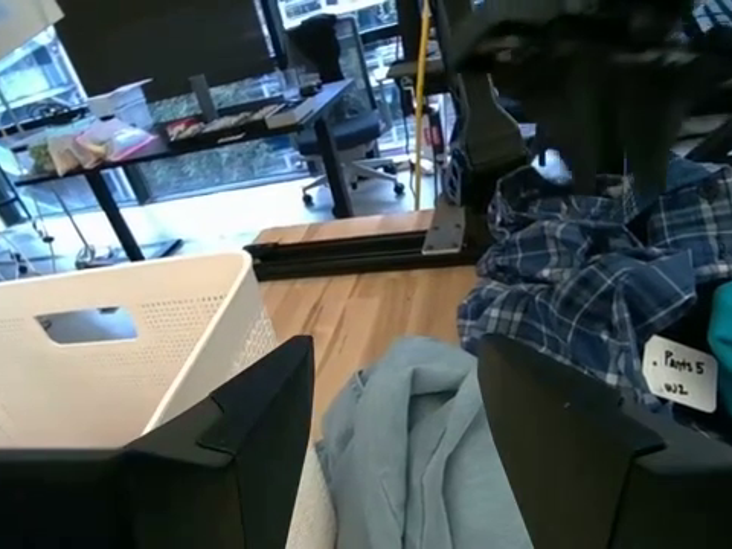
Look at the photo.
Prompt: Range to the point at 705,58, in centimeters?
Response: Around 27.9 cm.

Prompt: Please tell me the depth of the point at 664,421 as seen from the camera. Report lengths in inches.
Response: Around 2.6 in.

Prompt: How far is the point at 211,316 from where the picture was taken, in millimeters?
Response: Around 284 mm.

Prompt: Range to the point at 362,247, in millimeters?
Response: Around 716 mm.

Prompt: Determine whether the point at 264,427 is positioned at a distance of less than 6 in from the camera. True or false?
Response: True.

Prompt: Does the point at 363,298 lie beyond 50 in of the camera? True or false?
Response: False.

